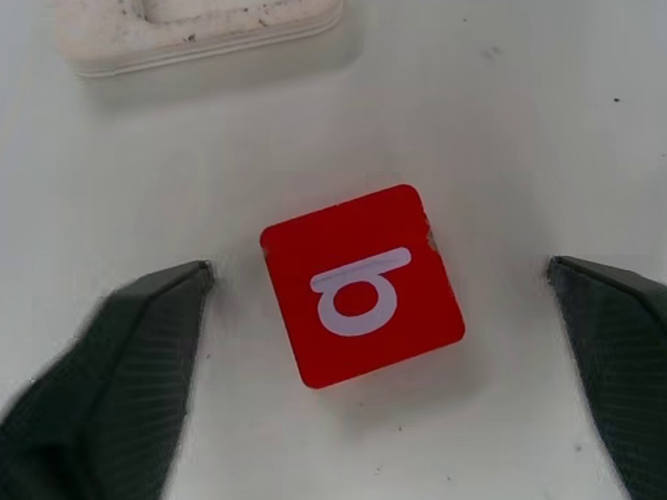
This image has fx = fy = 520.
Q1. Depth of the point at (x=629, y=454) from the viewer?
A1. Roughly 7.3cm.

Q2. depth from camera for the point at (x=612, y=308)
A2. That's 7.8cm.

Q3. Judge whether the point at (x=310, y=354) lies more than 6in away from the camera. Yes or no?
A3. no

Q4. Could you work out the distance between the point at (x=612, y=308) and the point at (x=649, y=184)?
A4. Best guess: 4.2cm.

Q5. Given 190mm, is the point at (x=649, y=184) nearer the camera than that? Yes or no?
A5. yes

